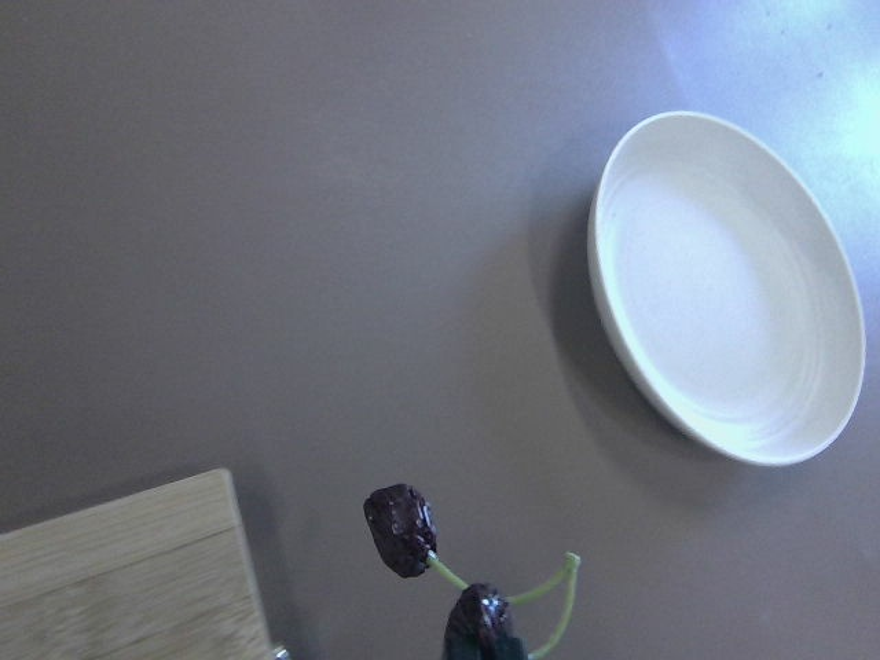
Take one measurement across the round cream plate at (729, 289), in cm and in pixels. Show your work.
Actual size: about 19.7 cm
Opposite edges: (640, 123), (807, 458)
Apparent size = sqrt((807 - 640)^2 + (458 - 123)^2) = 374 px
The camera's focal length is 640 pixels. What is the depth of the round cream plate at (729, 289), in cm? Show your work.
Depth = focal length * actual size / apparent size = 640 * 19.7 / 374 = 33.7 cm
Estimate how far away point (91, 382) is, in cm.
22.3
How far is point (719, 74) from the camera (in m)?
0.443
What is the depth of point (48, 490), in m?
0.208
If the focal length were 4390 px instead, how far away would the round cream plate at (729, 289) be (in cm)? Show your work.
Depth = focal length * actual size / apparent size = 4390 * 19.7 / 374 = 231.2 cm
